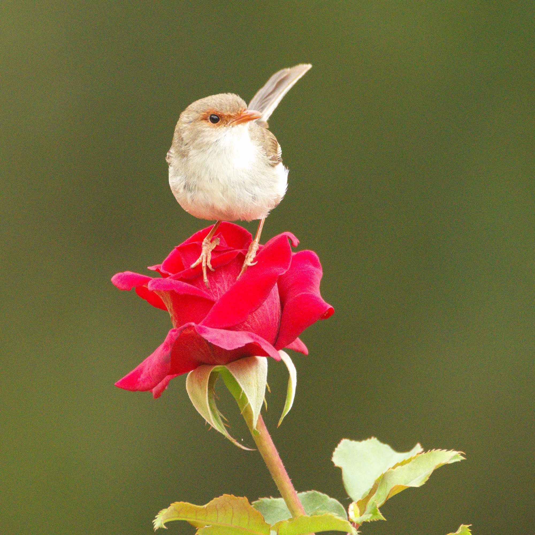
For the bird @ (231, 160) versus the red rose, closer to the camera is the red rose.
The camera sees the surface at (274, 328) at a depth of 343mm.
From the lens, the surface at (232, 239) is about 391mm away.
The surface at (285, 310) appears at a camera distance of 347mm.
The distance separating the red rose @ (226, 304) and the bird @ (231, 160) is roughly 151mm.
